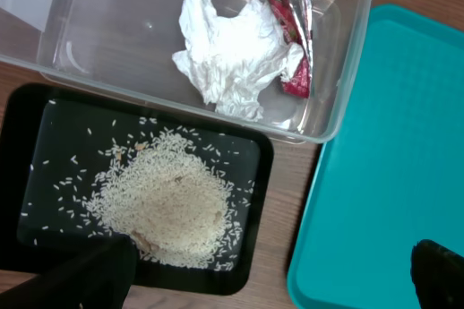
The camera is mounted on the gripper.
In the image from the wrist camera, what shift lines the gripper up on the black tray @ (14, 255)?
left by 28.1 cm, then down by 16.9 cm
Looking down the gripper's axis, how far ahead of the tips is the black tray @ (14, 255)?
around 15.7 cm
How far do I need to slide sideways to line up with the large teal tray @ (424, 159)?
right by 20.8 cm
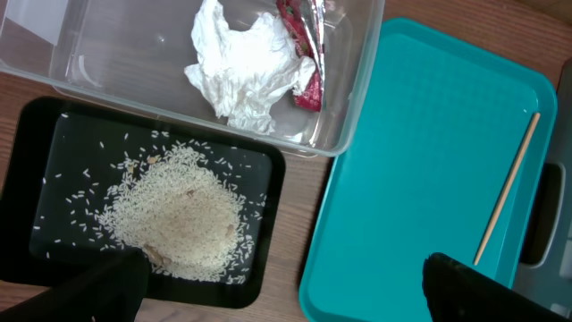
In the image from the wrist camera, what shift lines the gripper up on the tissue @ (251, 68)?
left by 4.0 cm, then up by 2.3 cm
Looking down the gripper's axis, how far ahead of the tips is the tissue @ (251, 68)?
around 27.1 cm
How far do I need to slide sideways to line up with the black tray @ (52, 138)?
left by 26.0 cm
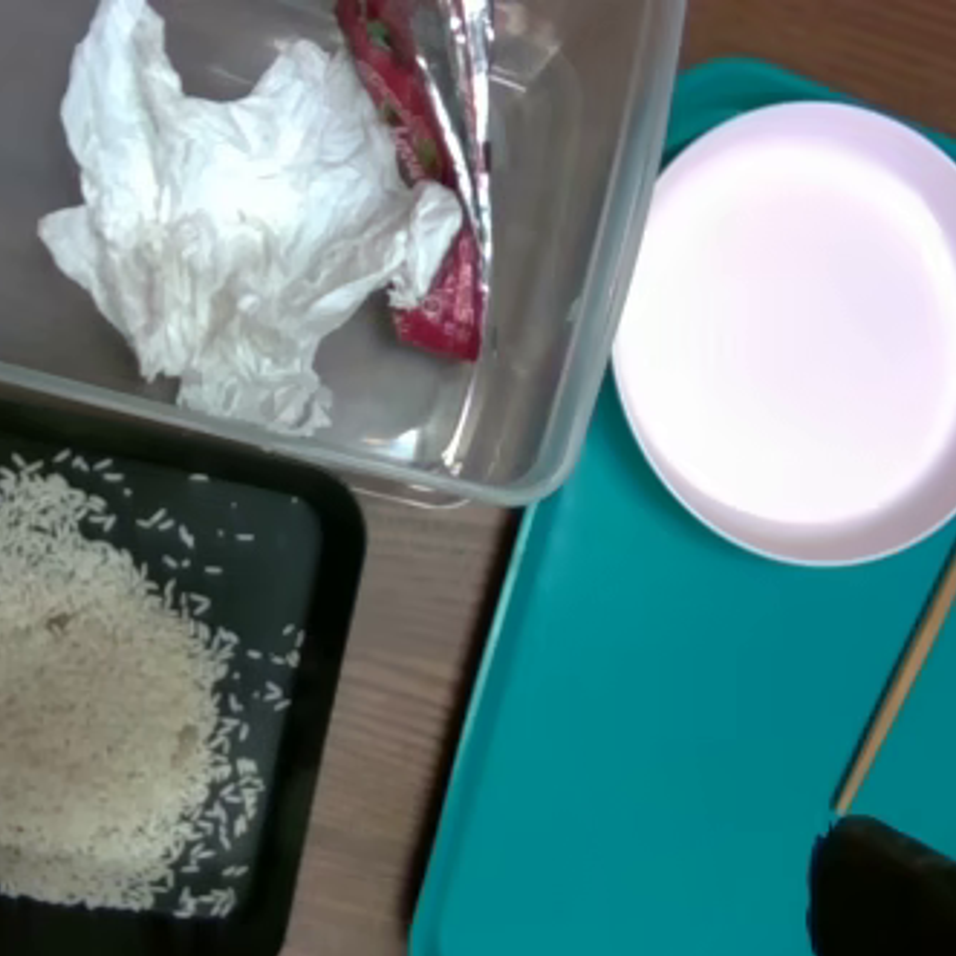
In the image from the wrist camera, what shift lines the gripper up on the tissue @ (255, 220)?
left by 4.0 cm, then up by 2.3 cm
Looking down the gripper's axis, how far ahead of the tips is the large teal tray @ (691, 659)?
around 25.6 cm
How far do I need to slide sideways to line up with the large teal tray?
right by 13.5 cm
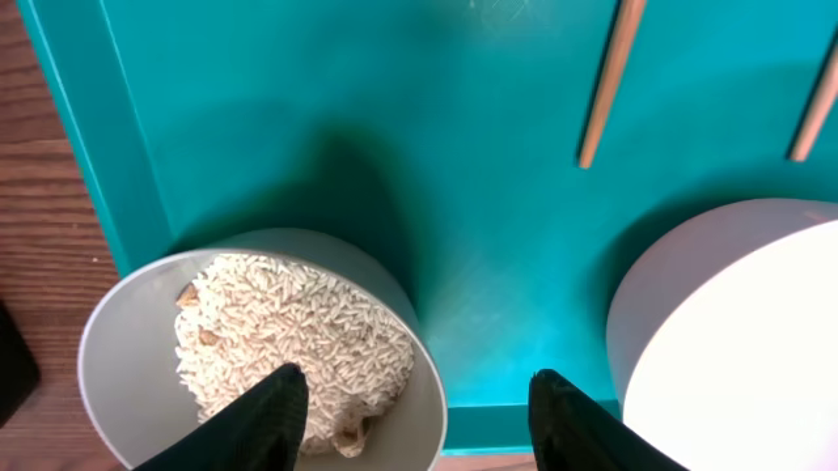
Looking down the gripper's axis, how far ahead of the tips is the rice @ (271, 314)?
around 6.7 cm
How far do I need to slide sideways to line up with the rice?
left by 5.8 cm
